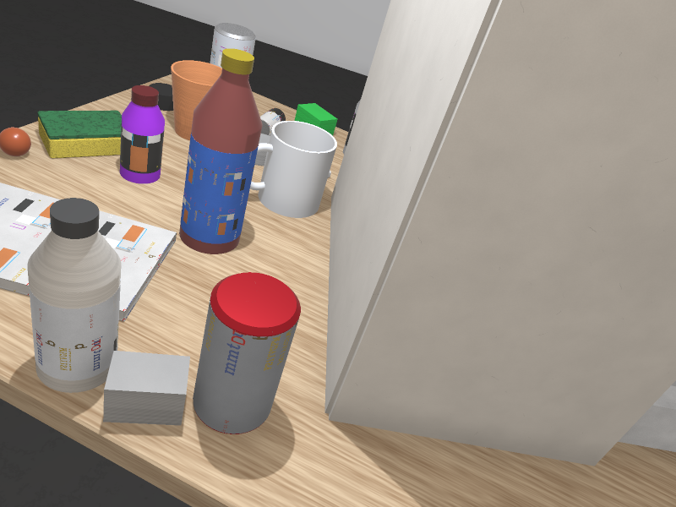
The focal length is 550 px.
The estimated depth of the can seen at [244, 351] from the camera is 38 centimeters.
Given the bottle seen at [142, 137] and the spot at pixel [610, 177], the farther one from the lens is the bottle seen at [142, 137].
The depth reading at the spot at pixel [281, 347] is 39 centimeters.
